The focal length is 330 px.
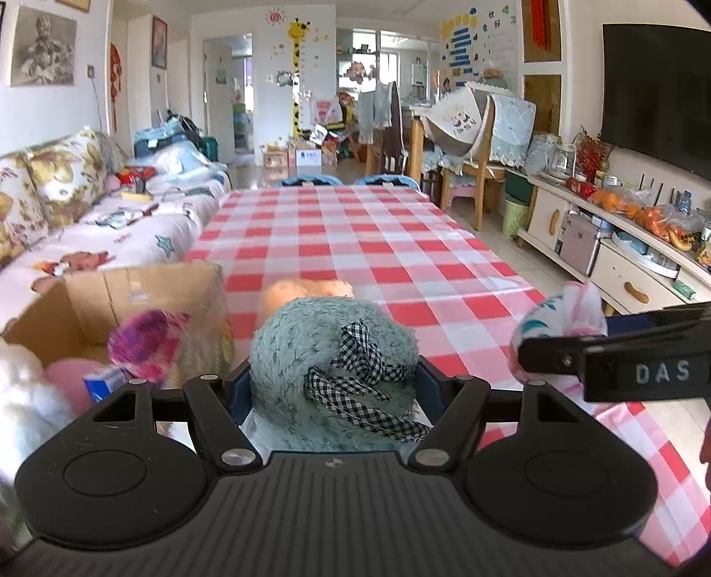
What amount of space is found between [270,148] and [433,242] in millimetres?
3542

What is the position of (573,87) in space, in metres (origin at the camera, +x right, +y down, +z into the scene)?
(1.300, -1.064, 1.226)

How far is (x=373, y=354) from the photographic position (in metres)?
0.123

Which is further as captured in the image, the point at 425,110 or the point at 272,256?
the point at 425,110

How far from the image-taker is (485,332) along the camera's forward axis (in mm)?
329

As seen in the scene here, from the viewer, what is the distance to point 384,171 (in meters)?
2.271

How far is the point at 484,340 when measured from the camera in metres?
0.316

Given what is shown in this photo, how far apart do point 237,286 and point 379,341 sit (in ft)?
1.069

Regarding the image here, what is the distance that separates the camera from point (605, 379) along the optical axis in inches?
4.14

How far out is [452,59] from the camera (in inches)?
93.97

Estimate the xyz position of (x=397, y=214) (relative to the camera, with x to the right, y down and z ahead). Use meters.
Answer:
(0.130, -0.145, 0.697)

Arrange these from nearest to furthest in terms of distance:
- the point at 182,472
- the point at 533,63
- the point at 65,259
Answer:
1. the point at 182,472
2. the point at 65,259
3. the point at 533,63

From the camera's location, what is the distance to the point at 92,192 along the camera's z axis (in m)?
0.999

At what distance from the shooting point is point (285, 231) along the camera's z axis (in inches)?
23.63

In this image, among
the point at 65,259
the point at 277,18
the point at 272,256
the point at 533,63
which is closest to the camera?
the point at 272,256

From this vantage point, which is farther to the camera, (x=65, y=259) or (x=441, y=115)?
(x=441, y=115)

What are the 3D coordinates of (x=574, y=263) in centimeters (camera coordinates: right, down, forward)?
(107.3, -8.2, 121.4)

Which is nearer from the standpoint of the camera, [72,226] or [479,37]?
[72,226]

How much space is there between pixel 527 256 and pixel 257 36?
12.038 feet

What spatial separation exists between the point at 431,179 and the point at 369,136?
56.7cm

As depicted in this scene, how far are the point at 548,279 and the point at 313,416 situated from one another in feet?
5.164

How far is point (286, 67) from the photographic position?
3281mm

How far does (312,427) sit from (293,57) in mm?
4152
